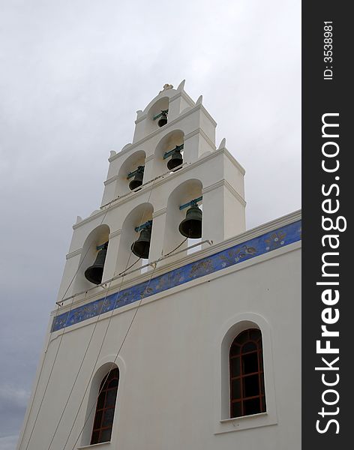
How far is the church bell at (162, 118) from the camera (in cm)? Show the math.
Opposite edges: (162, 111), (162, 127)
Actual size ≈ 37.5 cm
Size in pixels = 127 - 111 = 16 px
Focal length ≈ 490 px
Depth = focal length · actual size / size in pixels = 490 · 37.5 / 16 = 1148.4 cm
